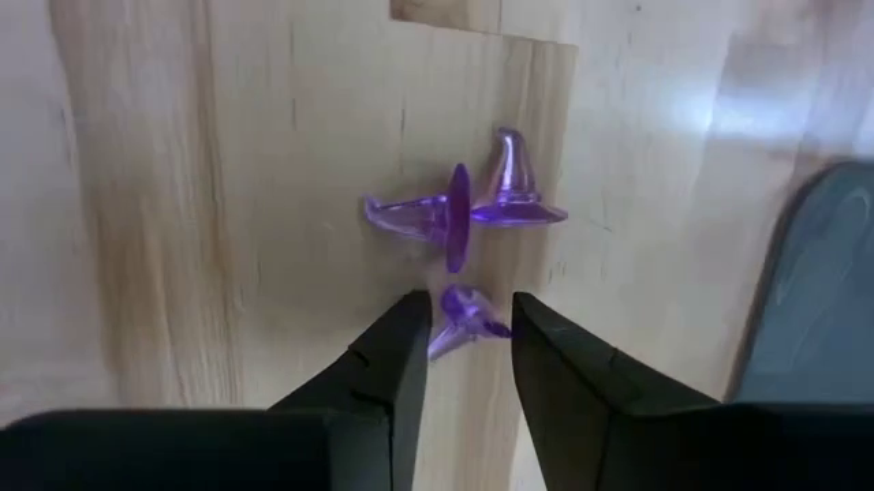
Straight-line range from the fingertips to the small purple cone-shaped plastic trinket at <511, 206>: 3 centimeters.
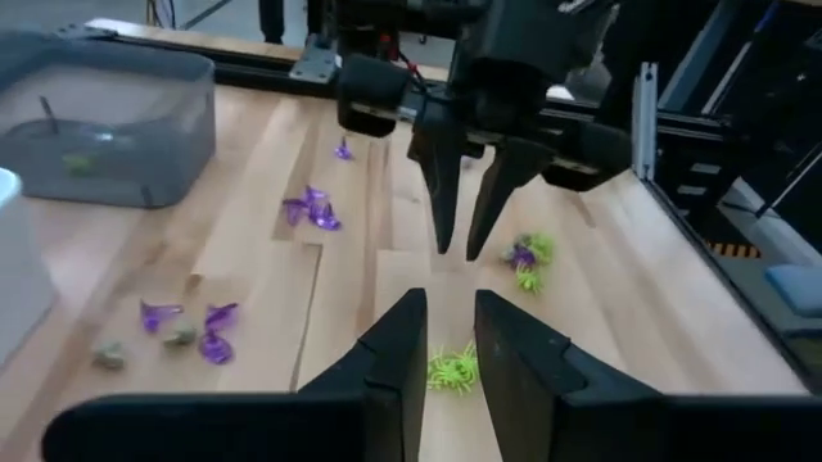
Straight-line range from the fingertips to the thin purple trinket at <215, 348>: 20 centimeters.
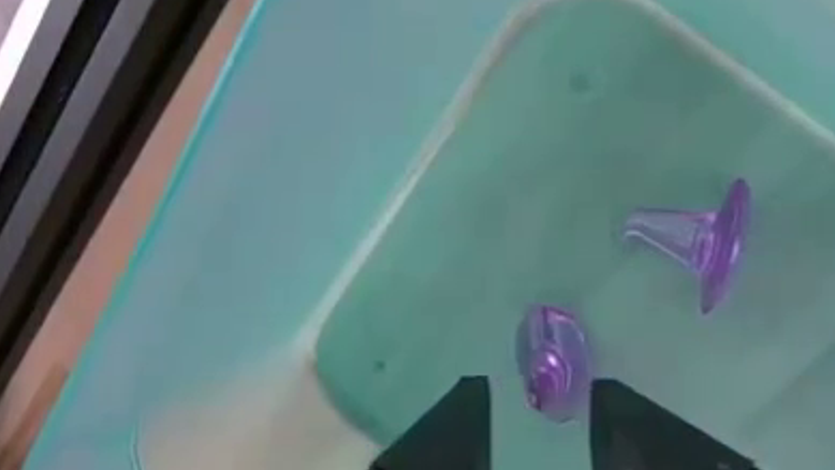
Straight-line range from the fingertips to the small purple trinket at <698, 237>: 5 centimeters.
